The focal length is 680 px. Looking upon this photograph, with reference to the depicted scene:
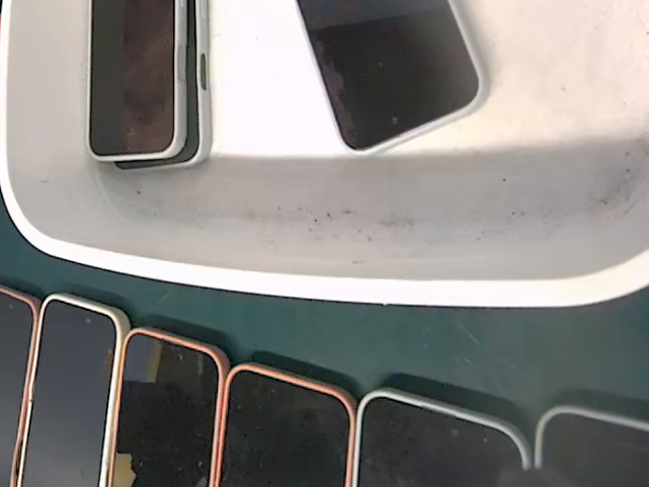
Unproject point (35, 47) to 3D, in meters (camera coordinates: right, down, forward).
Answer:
(-0.178, -0.113, 0.385)

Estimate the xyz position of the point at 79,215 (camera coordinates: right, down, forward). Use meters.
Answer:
(-0.143, -0.015, 0.378)

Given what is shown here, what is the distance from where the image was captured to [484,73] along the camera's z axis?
337mm

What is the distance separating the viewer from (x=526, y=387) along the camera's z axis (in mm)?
330

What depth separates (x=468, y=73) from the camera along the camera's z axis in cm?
33.3

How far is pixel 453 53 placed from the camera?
1.101ft

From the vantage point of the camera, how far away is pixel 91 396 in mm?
417

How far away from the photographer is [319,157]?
1.210 ft

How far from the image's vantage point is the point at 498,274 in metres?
0.269

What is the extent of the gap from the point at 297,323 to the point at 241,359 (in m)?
0.039

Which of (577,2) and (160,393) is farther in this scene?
(160,393)

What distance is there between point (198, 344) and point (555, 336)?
0.176m

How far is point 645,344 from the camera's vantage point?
0.313 metres

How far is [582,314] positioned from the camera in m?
0.323

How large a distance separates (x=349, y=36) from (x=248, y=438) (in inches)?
8.01

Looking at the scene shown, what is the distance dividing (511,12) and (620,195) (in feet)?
0.293

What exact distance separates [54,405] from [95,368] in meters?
0.043

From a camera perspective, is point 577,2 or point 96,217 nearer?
point 577,2

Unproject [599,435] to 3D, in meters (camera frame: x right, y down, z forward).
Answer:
(0.103, 0.068, 0.318)
